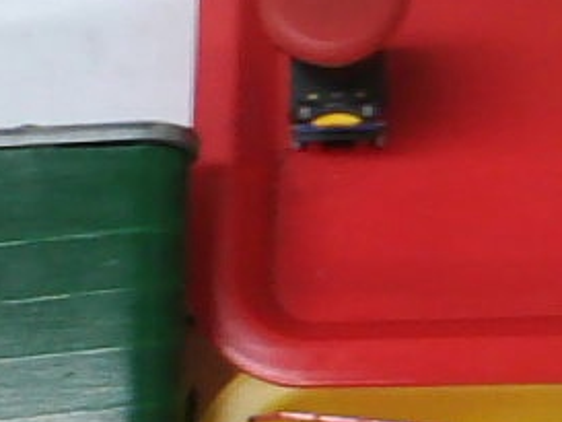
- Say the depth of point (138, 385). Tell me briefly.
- Somewhere near 24.8 cm.
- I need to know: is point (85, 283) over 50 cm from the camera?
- No
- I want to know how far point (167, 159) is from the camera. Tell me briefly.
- 26.7 cm from the camera.
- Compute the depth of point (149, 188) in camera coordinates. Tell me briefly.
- 26.3 cm from the camera.
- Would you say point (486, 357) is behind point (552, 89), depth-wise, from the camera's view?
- No
